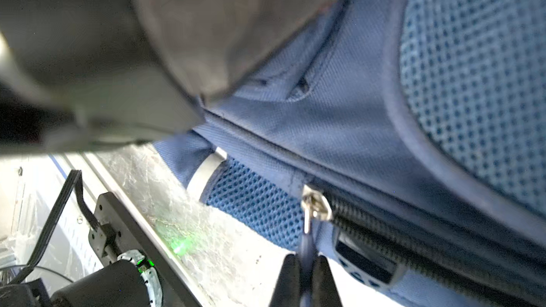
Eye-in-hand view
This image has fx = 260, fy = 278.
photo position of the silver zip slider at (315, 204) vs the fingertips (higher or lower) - higher
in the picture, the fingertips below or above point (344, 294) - above
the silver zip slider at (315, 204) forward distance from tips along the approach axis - 1.2cm
